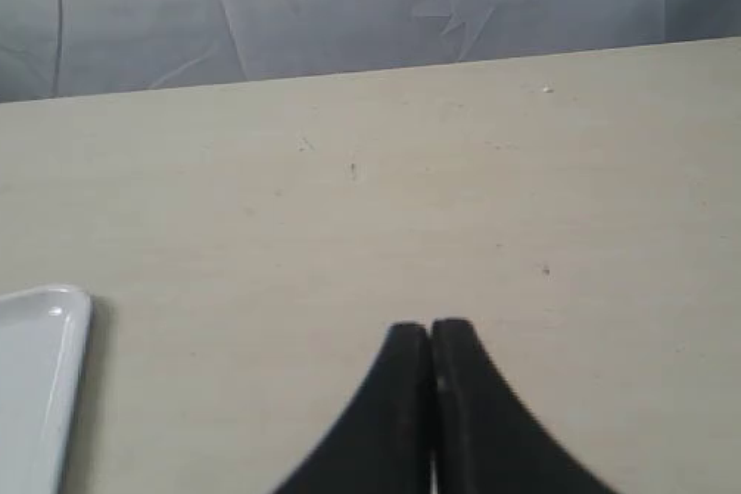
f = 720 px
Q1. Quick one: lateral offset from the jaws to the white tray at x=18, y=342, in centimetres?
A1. left: 22.6

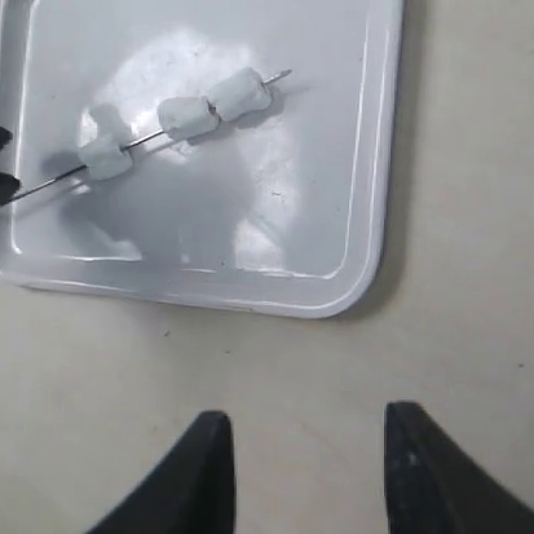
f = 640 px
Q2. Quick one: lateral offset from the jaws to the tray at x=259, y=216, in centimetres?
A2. left: 2.0

